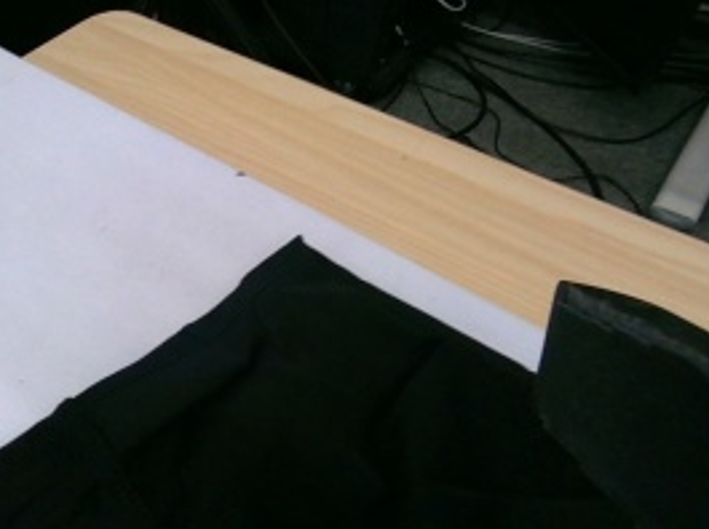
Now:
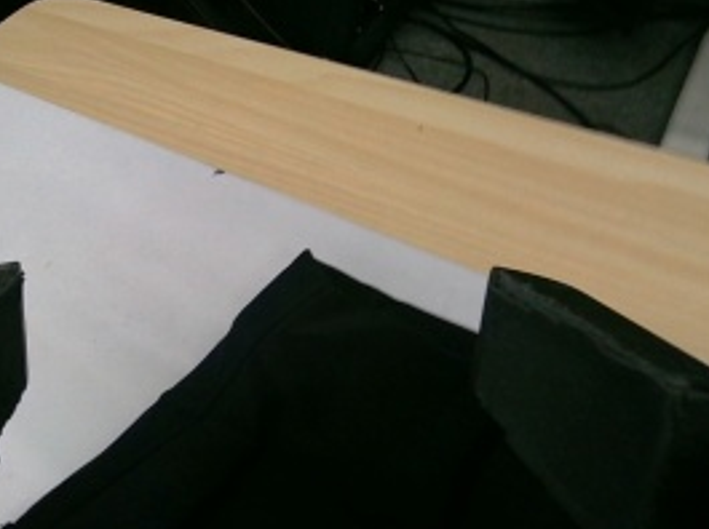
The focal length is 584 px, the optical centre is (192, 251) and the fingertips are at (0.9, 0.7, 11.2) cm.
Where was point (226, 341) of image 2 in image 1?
[234, 293]
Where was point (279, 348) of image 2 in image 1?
[271, 301]
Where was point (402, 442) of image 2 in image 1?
[350, 372]
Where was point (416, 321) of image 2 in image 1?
[370, 294]
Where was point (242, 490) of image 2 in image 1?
[235, 391]
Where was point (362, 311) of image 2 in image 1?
[333, 281]
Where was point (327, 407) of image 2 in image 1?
[301, 344]
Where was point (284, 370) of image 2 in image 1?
[274, 315]
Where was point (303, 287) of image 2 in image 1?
[293, 261]
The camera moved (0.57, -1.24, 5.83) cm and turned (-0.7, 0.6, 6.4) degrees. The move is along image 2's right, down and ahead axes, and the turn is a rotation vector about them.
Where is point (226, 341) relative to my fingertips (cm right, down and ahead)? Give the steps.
Match in image 1: (234, 293)
Lens distortion: small
Corrected for the turn = (234, 293) rotated by (0.7, -0.6, -6.4) degrees = (232, 281)
Parallax in y = 281 - 341 = -60 px
Pixels from centre = 281 - 251 = 30 px
Depth = (focal length × move down - pixels from centre × move ahead) / parallax = (584 × (-1.24) - 30 × 5.83) / (-60) = (-724.16 - 174.9) / (-60) = -899.06 / (-60) = 15.0 cm
Right of the camera = (x - centre x) × depth / focal length = (226 - 192) × 15.0 / 584 = 0.9 cm
Down from the camera = (y - centre y) × depth / focal length = (341 - 251) × 15.0 / 584 = 2.3 cm
From the fingertips = (right, down, depth) - fingertips = (0.9, 2.3, 15.0) - (0.9, 0.7, 11.2) = (0.0, 1.6, 3.8) cm
Would the fingertips close on that exact spot? no
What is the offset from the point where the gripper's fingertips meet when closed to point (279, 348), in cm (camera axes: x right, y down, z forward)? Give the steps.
Match in image 1: (271, 301)
Lens distortion: small
Corrected for the turn = (271, 301) rotated by (0.7, -0.6, -6.4) degrees = (269, 285)
Parallax in y = 285 - 348 = -63 px
Pixels from centre = 285 - 251 = 34 px
Depth = (focal length × move down - pixels from centre × move ahead) / parallax = (584 × (-1.24) - 34 × 5.83) / (-63) = (-724.16 - 198.22) / (-63) = -922.38 / (-63) = 14.6 cm
Right of the camera = (x - centre x) × depth / focal length = (279 - 192) × 14.6 / 584 = 2.2 cm
Down from the camera = (y - centre y) × depth / focal length = (348 - 251) × 14.6 / 584 = 2.4 cm
From the fingertips = (right, down, depth) - fingertips = (2.2, 2.4, 14.6) - (0.9, 0.7, 11.2) = (1.3, 1.7, 3.4) cm
Would the fingertips close on that exact spot? no
